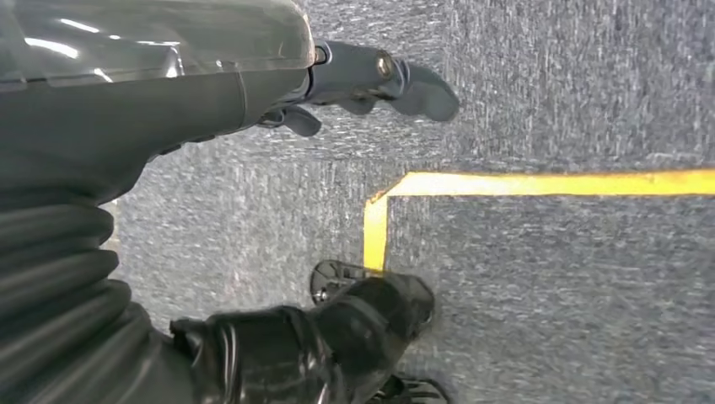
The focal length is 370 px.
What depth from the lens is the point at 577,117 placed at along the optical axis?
0.169 meters

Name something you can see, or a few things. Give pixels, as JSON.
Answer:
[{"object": "yellow tape", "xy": [540, 184]}]

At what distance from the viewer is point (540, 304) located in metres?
0.183

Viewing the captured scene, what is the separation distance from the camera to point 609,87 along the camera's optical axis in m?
0.162

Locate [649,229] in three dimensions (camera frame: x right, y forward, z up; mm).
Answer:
(129, 159, -11)

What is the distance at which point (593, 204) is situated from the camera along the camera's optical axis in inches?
6.64

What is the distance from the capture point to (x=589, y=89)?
6.53 inches

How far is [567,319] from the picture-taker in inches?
7.00

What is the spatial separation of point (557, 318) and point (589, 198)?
61 mm

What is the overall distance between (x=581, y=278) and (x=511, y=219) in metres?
0.042

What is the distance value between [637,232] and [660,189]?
0.068 ft

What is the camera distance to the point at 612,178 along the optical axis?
0.539 feet

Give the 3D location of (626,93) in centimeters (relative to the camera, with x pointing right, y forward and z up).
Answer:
(11.8, 16.0, 5.0)

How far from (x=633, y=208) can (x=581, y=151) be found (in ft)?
0.110

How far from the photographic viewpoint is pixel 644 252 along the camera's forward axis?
161 millimetres
